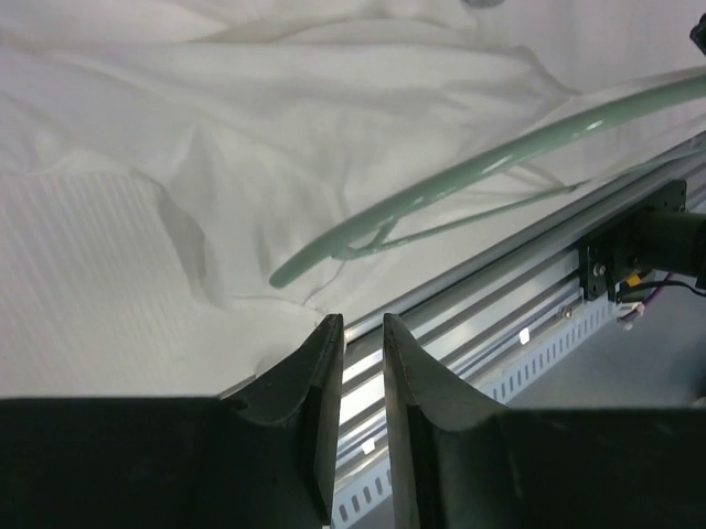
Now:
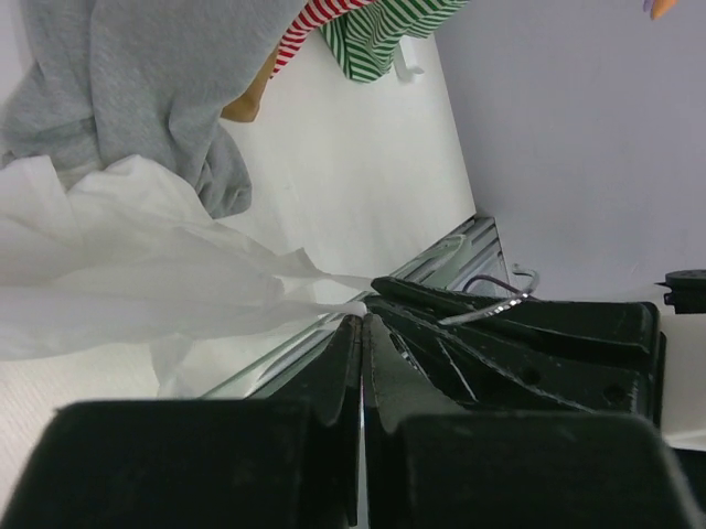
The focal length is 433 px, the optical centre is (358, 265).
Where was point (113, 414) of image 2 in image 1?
on the gripper
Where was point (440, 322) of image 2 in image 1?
moved
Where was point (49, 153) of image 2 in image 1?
out of view
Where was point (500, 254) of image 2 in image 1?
out of view
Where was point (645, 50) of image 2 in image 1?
out of view
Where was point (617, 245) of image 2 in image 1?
out of view
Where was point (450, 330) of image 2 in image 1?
moved
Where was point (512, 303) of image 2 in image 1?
moved
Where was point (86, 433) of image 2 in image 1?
on the gripper
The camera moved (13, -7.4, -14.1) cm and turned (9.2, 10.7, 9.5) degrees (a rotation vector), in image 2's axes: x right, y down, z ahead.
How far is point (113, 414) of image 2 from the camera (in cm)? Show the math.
In image 1: it moves with the camera, so can't triangulate
Depth ≈ 3.3 cm
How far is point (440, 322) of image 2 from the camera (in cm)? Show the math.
In image 1: it moved, so can't triangulate
Depth ≈ 20.1 cm
